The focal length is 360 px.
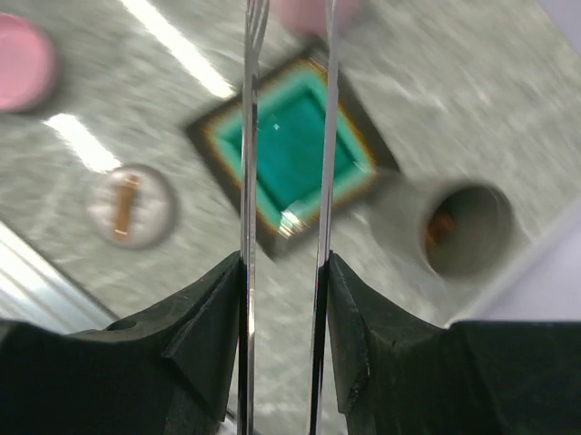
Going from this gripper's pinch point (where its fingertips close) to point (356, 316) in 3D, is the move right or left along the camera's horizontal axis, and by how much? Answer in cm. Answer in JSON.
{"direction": "right", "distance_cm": 1.9}

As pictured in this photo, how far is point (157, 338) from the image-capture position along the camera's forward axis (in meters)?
0.063

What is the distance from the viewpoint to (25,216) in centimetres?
44.5

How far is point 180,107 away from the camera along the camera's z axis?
450mm

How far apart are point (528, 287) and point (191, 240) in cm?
49.5

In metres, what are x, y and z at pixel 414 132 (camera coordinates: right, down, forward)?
(0.160, -0.113, 0.486)

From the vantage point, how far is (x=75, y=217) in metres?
0.451

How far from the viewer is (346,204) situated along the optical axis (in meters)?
0.462

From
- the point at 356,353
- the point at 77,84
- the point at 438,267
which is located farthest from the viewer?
the point at 77,84

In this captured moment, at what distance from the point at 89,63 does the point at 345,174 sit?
346 millimetres

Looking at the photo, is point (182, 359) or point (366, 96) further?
point (366, 96)

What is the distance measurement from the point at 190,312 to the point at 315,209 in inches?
15.17

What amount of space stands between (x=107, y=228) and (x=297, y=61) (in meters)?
0.311

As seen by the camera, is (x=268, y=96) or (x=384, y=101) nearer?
(x=268, y=96)

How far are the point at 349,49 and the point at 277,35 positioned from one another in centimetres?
9.5

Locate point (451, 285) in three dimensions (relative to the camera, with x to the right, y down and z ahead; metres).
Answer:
(0.224, 0.102, 0.517)

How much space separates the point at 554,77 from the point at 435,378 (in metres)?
0.616

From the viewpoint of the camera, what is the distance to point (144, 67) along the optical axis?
0.440 meters

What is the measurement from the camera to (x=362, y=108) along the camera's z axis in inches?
17.75

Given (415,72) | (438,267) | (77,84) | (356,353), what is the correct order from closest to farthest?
1. (356,353)
2. (438,267)
3. (77,84)
4. (415,72)

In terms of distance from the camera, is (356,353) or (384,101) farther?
(384,101)

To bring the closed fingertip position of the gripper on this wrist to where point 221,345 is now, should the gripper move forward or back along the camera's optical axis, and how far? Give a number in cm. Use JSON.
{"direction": "back", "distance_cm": 4.7}

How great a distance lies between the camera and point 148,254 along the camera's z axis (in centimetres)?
46.6

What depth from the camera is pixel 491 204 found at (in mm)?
357

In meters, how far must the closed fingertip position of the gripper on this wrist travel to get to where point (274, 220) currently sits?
0.314

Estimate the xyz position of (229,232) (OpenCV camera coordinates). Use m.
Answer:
(-0.090, 0.022, 0.474)

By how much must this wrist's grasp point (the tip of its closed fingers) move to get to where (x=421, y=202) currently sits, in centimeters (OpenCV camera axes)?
(12.6, -3.1, 19.7)
